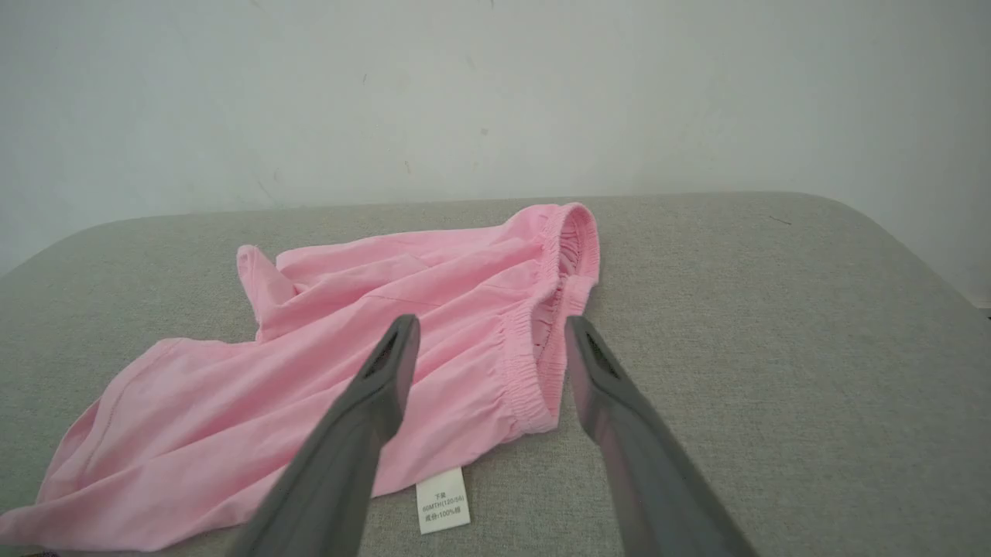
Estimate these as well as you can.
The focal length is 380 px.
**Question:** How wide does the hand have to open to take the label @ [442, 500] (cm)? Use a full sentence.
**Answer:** For the label @ [442, 500], the width is 2.6 centimeters.

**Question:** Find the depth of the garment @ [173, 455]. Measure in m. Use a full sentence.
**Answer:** The z-distance from the camera to the garment @ [173, 455] is 0.212 meters.

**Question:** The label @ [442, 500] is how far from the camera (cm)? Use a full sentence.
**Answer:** The label @ [442, 500] has a depth from the camera of 20.1 centimeters.

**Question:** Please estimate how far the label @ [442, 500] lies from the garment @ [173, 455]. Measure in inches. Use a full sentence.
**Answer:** In the real scene, the label @ [442, 500] and the garment @ [173, 455] are separated by 6.2 inches, point to point.

